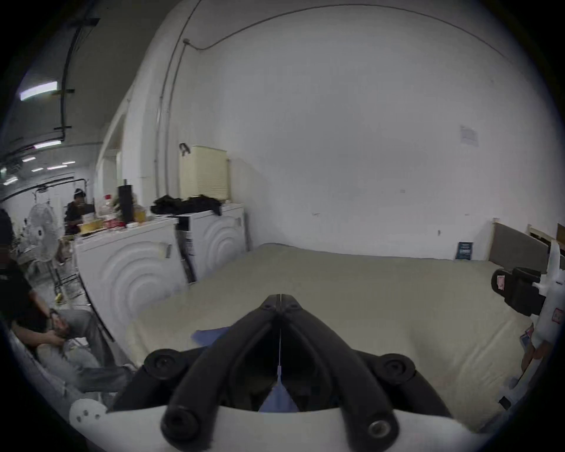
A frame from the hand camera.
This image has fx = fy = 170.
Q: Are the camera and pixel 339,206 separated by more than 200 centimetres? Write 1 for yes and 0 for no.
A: 0
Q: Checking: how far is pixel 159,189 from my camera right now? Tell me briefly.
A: Somewhere near 135.2 centimetres.
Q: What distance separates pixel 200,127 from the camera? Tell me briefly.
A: About 152.1 centimetres from the camera.
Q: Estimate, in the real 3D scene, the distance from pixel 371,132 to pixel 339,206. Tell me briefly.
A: roughly 59.6 centimetres
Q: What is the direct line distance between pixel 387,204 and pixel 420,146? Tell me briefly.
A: Around 50.7 centimetres, point to point.
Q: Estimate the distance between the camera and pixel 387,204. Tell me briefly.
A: The depth is 101.3 centimetres.
